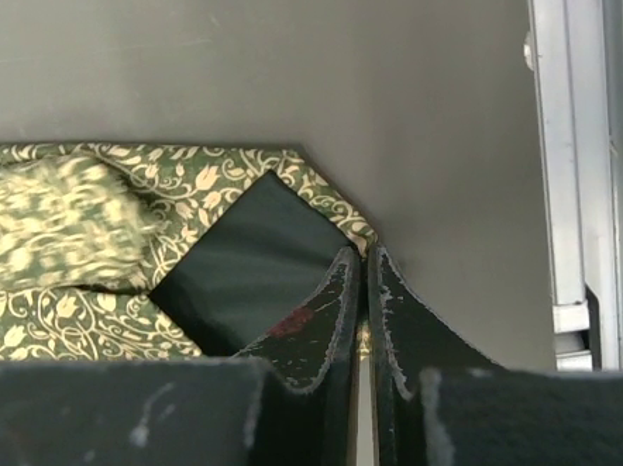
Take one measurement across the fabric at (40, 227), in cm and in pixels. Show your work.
Actual size ≈ 3.4 cm
Opposite edges: (35, 163), (46, 286)
Size in the image = √((46 - 35)² + (286 - 163)²) = 123 px
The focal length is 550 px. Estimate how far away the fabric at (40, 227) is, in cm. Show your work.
Depth = focal length · actual size / size in the image = 550 · 3.4 / 123 = 15.2 cm
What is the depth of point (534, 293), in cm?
16.6
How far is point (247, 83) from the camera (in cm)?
14.6
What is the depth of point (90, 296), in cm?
15.3
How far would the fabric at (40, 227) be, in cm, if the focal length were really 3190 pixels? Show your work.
Depth = focal length · actual size / size in the image = 3190 · 3.4 / 123 = 88.2 cm
